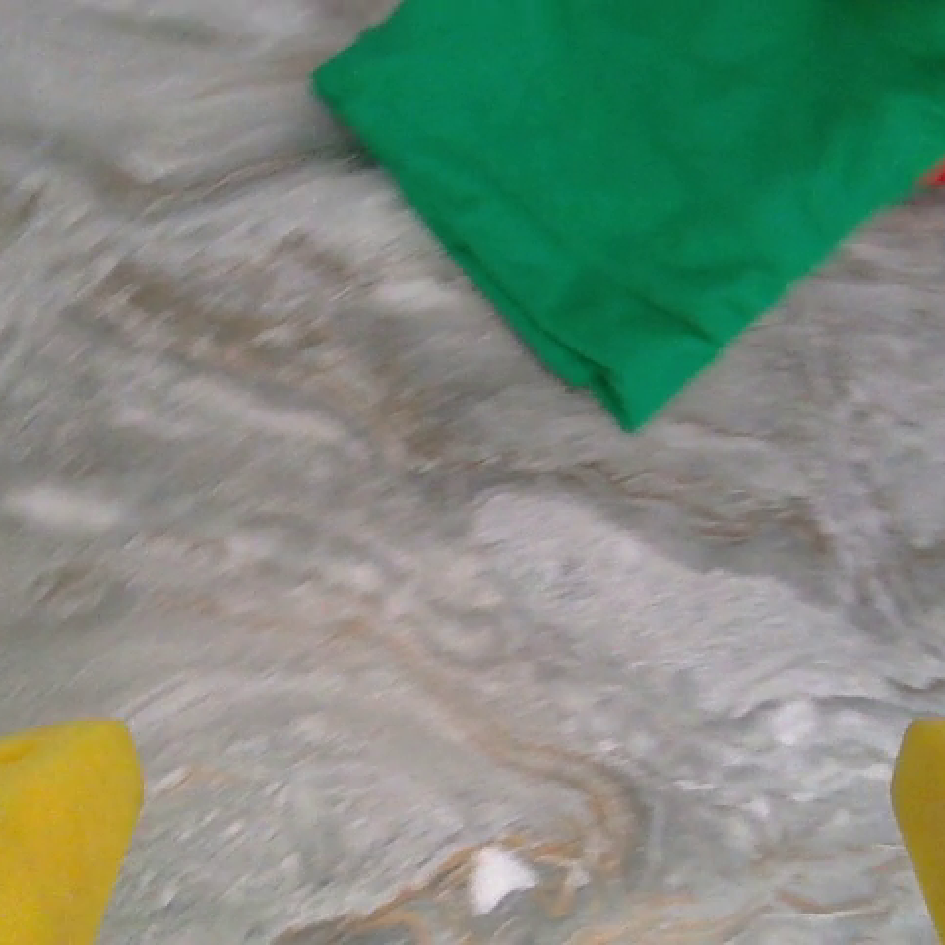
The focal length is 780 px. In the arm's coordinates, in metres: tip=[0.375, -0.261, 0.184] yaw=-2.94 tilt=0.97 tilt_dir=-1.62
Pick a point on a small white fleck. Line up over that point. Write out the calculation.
Small white fleck: at (499, 877)
Where the gripper would land: (328, 829)
Gap right in the picture ≈ 0.054 m
Gap up in the picture ≈ -0.013 m
Picture right, in the arm's axes = (cos(yaw), sin(yaw)) = (cos(-2.94), sin(-2.94)) = (-0.980, -0.200)
Picture up, in the arm's axes = (-sin(yaw), cos(yaw)) = (0.200, -0.980)
Move = gap right · picture right + gap up · picture up = 0.054 · (-0.980, -0.200) + (-0.013) · (0.200, -0.980) = (-0.056, 0.002) m
Goal = tip + move = (0.375, -0.261) + (-0.056, 0.002) = (0.319, -0.259) m
Distance to move = √((-0.056)² + 0.002²) = 0.056 m
Lined up already (within 0.02 m)? 0.056 ≥ 0.02, so no
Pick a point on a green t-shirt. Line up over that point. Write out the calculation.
Green t-shirt: at (652, 178)
Where the gripper would land: (328, 829)
Gap right in the picture ≈ 0.102 m
Gap up in the picture ≈ 0.251 m
Picture right, in the arm's axes = (cos(yaw), sin(yaw)) = (cos(-2.94), sin(-2.94)) = (-0.980, -0.200)
Picture up, in the arm's axes = (-sin(yaw), cos(yaw)) = (0.200, -0.980)
Move = gap right · picture right + gap up · picture up = 0.102 · (-0.980, -0.200) + 0.251 · (0.200, -0.980) = (-0.050, -0.266) m
Goal = tip + move = (0.375, -0.261) + (-0.050, -0.266) = (0.325, -0.527) m
Distance to move = √((-0.050)² + (-0.266)²) = 0.271 m
Lined up already (within 0.02 m)? 0.271 ≥ 0.02, so no
